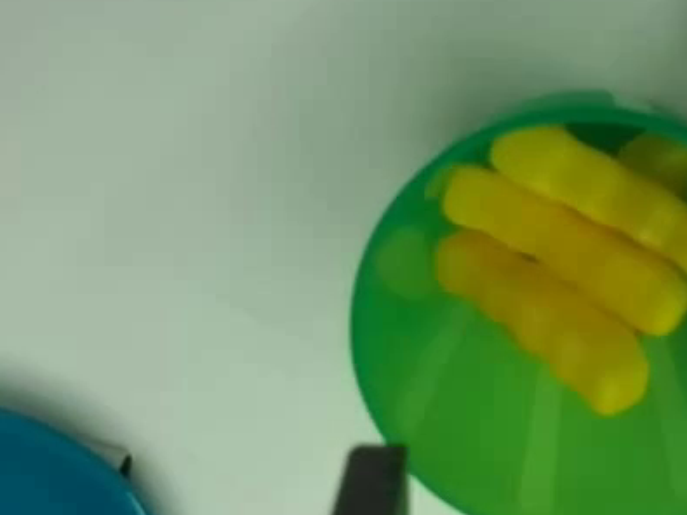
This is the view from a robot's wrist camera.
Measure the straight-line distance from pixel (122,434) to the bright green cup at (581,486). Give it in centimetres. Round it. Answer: 13 centimetres
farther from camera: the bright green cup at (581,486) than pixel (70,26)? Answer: No
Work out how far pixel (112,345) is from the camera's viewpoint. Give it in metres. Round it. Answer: 0.31 metres
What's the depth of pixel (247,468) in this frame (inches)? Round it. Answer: 12 inches
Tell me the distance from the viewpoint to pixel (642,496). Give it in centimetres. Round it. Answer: 22 centimetres
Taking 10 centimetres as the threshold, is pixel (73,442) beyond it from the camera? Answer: Yes
